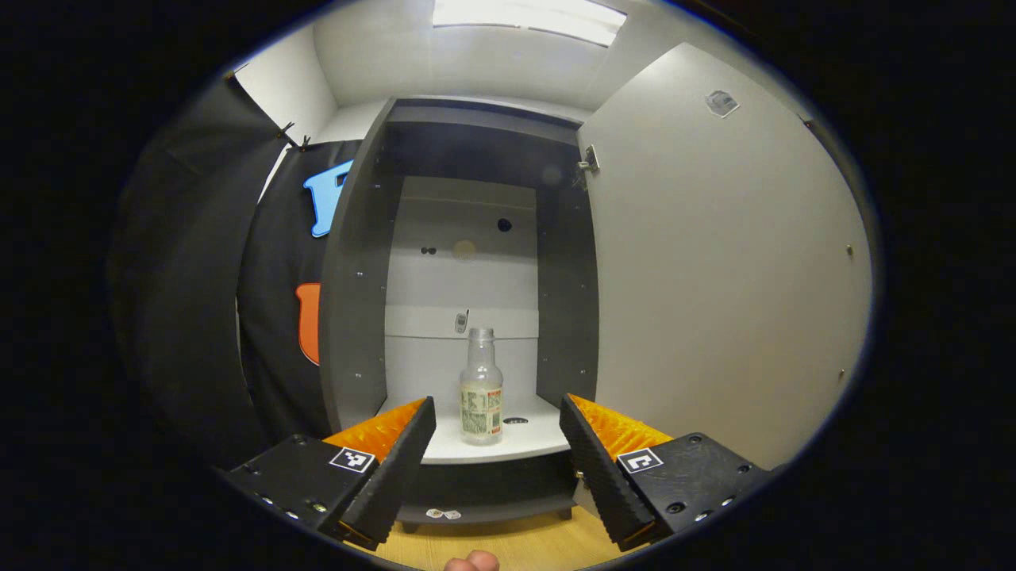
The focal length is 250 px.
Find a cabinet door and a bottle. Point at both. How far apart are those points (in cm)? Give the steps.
Cabinet door: pixel (715, 301), depth ≈ 16.1 cm
Bottle: pixel (481, 392), depth ≈ 30.0 cm
Difference in the image plane ≈ 25.1 cm
Depth difference = 30.0 − 16.1 = 13.9 cm
Straight-line distance = √(difference in the image plane² + depth difference²) = √(25.1² + 13.9²) = 28.7 cm
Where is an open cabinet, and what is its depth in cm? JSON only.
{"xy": [357, 301], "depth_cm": 31.0}
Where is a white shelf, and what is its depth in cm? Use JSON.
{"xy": [523, 440], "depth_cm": 30.9}
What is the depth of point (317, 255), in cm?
63.2
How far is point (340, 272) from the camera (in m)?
0.246
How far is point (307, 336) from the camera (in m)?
0.564
